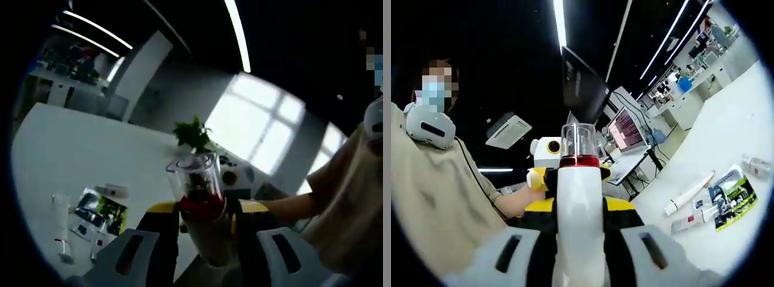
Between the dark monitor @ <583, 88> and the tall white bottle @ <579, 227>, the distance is 61.5cm.
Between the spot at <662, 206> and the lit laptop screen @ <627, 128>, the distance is 44.1cm.
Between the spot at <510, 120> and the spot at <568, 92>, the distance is 186.4cm.
